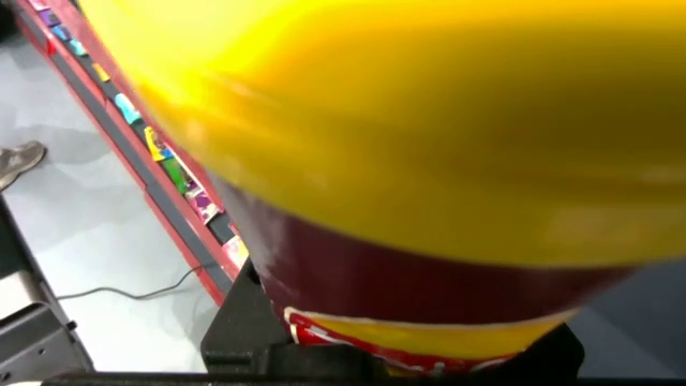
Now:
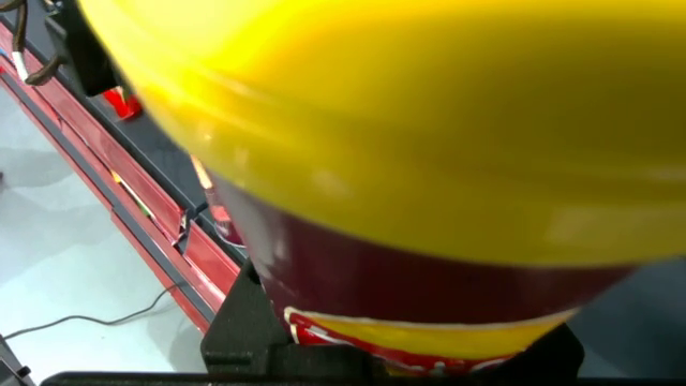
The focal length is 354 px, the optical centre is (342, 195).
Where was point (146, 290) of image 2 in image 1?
[173, 268]
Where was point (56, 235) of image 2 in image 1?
[92, 210]
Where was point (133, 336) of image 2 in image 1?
[158, 312]
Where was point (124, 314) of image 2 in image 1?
[151, 290]
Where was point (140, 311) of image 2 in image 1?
[167, 288]
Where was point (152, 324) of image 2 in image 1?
[177, 302]
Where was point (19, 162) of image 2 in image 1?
[62, 139]
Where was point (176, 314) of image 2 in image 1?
[200, 294]
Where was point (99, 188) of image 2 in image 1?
[134, 167]
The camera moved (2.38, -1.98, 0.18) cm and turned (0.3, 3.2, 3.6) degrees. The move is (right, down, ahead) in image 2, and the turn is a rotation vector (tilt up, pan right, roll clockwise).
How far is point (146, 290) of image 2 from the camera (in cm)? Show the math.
Same point in image 1: (173, 268)
Lens distortion: small
Without the rotation = (173, 268) rotated by (-0.3, -3.2, -3.6) degrees = (153, 283)
Parallax in x = 153 − 146 = 7 px, too small to triangulate
Depth by eye ≈ 118.7 cm
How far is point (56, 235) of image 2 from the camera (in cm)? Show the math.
Same point in image 1: (92, 210)
Lens distortion: small
Without the rotation = (92, 210) rotated by (-0.3, -3.2, -3.6) degrees = (63, 230)
Parallax in x = 63 − 56 = 7 px, too small to triangulate
Depth by eye ≈ 129.3 cm
